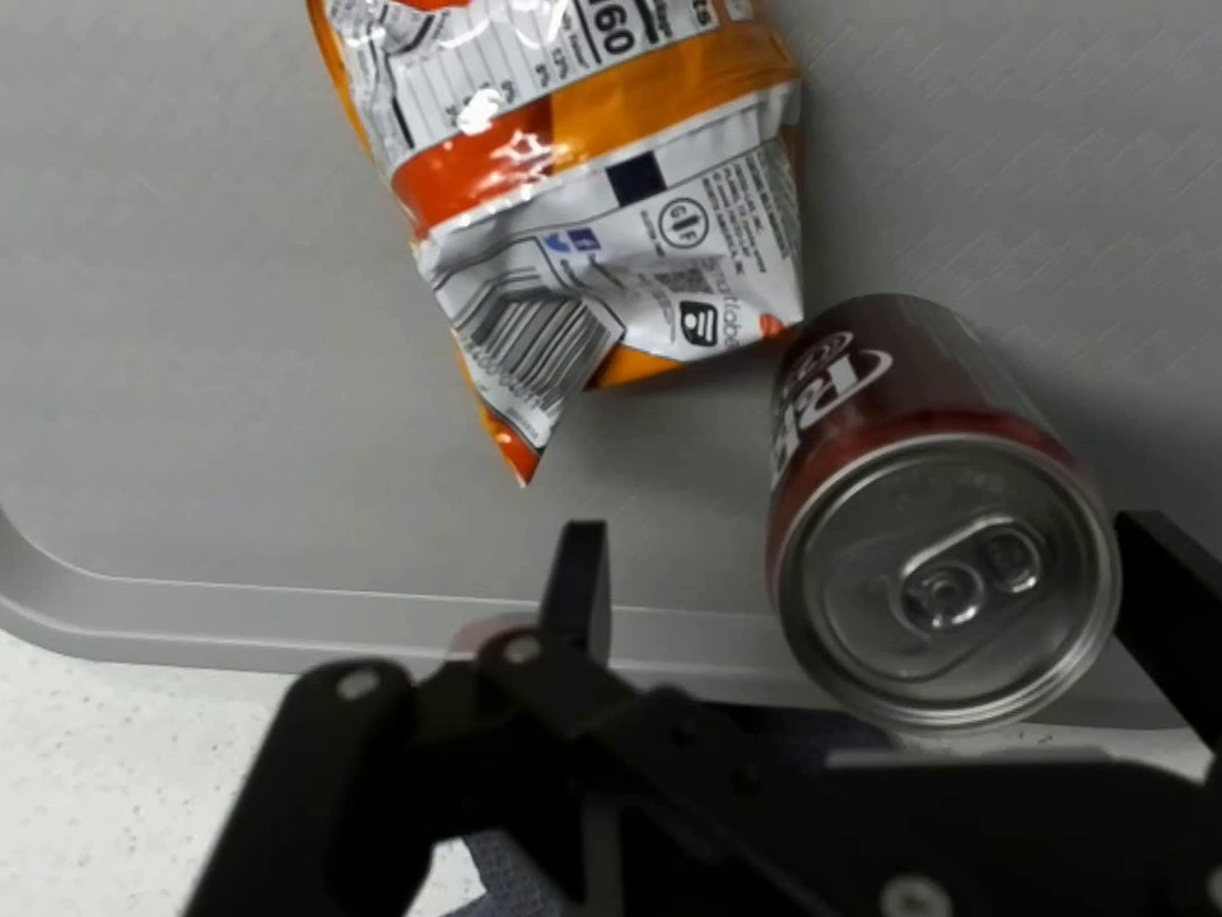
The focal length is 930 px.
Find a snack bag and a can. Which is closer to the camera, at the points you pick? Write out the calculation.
Snack bag: pixel (577, 122), depth: about 16.9 cm
Can: pixel (945, 568), depth: about 14.7 cm
Compare the depths: 14.7 < 16.9
Closer to the camera: can
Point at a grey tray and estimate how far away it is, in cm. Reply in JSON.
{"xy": [1165, 176], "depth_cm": 22.0}
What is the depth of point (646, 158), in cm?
17.1
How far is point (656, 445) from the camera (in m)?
0.257
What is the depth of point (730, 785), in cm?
8.3
